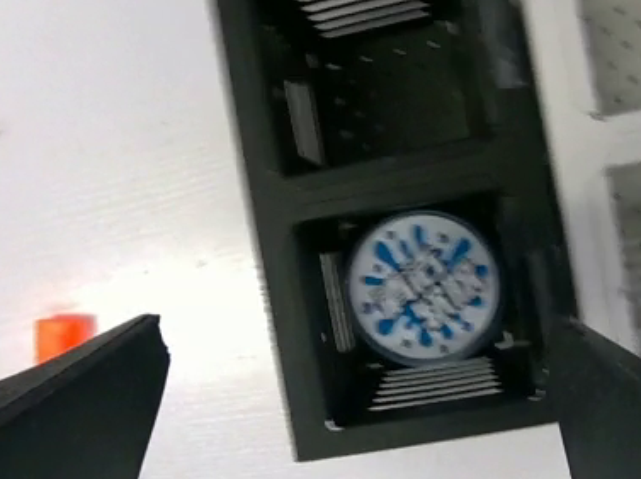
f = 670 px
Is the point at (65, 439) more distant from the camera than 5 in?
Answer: Nope.
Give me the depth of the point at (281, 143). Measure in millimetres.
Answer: 245 mm.
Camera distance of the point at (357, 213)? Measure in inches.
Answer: 9.4 in.
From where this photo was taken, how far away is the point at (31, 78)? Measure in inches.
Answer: 15.9 in.
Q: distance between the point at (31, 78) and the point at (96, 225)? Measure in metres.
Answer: 0.094 m.
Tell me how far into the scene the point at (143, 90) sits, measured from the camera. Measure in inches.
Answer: 15.4 in.
